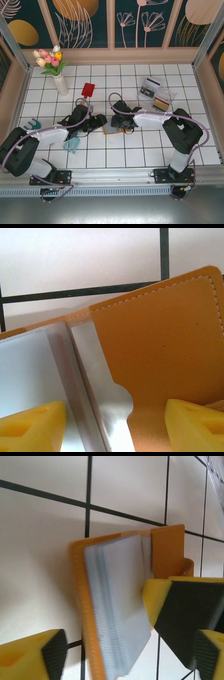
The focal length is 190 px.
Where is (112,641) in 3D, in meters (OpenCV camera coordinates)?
(0.000, 0.050, 0.130)

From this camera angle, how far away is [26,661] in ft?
0.210

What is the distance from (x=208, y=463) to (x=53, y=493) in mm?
247

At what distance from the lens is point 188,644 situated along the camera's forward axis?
11.8 centimetres

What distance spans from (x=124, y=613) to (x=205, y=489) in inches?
9.17

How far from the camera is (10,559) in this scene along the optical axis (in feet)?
0.366

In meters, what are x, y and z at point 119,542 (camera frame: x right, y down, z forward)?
(0.005, -0.018, 0.132)

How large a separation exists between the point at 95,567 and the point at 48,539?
0.034 meters

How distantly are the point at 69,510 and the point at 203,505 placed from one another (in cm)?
21.5

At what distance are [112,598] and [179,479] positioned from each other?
0.174 metres

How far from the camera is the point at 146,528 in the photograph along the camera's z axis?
18.6 centimetres

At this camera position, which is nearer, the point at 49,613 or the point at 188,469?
the point at 49,613

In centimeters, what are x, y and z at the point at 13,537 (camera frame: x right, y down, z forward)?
(-5.4, -1.7, 11.2)

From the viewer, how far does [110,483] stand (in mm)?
154

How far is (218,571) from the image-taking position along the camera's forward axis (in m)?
0.323

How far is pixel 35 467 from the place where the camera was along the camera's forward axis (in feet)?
0.383

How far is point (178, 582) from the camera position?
125 mm

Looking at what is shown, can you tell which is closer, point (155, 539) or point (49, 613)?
point (49, 613)

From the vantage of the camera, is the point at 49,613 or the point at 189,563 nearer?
the point at 49,613

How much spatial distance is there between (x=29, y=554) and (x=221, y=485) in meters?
0.323

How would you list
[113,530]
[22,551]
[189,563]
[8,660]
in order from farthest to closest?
[189,563] → [113,530] → [22,551] → [8,660]

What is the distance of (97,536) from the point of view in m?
0.143

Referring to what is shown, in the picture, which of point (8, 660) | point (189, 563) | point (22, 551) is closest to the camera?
point (8, 660)
